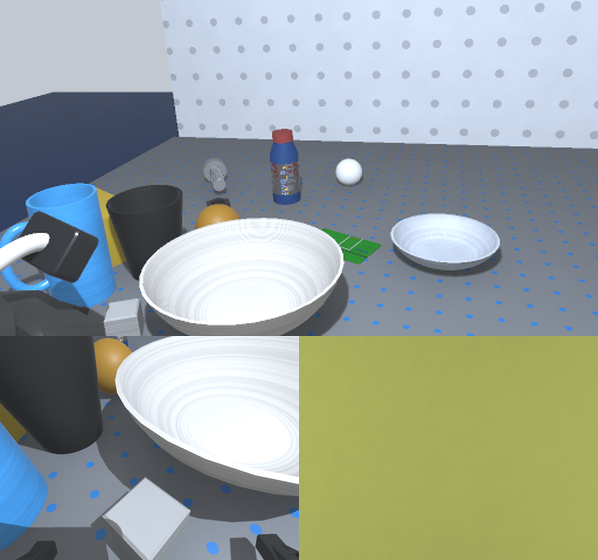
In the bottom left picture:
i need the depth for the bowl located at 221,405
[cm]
18.3 centimeters.
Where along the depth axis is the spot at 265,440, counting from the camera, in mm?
145 millimeters.
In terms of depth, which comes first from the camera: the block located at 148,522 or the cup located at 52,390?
The block.
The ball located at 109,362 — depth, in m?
0.176 meters.
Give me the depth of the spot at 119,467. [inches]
5.5 inches.
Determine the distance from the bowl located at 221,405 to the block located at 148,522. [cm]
14.7 centimeters.
